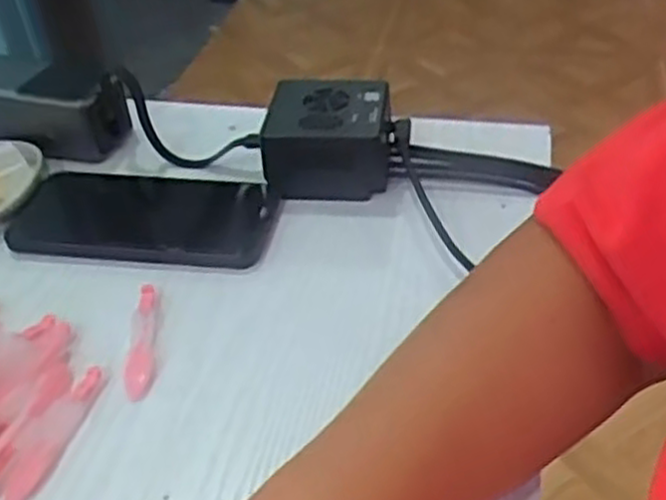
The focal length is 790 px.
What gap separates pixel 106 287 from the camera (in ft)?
1.545

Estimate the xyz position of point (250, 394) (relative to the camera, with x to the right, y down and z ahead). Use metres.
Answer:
(-0.041, 0.073, 0.399)

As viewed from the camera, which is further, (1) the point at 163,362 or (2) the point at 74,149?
(2) the point at 74,149

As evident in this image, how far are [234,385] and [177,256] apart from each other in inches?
3.97

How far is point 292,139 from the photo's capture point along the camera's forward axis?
48.4 cm

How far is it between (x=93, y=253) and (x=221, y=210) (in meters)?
0.102

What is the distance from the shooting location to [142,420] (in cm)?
38.1

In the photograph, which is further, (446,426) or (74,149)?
(74,149)

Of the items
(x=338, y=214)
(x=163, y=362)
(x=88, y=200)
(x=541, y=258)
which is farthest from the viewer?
(x=88, y=200)

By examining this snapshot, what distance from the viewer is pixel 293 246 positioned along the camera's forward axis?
0.489 m

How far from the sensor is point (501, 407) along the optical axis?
0.981 feet

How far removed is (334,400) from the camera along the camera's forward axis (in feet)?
1.300

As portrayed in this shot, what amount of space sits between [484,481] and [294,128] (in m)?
0.270

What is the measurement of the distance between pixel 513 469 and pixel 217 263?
225 millimetres

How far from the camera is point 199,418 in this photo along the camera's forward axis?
38.4cm

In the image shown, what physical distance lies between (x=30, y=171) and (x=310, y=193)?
188 millimetres

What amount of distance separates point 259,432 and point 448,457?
0.126 meters

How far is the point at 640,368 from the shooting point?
0.338 meters

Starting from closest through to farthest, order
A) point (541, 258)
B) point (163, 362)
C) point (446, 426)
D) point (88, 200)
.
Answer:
point (446, 426)
point (541, 258)
point (163, 362)
point (88, 200)

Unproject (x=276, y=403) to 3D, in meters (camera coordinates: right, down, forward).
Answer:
(-0.028, 0.076, 0.394)

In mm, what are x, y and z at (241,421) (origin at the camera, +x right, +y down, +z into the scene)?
(-44, 83, 384)

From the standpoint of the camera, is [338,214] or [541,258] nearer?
[541,258]

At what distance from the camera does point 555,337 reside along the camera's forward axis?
1.001 ft
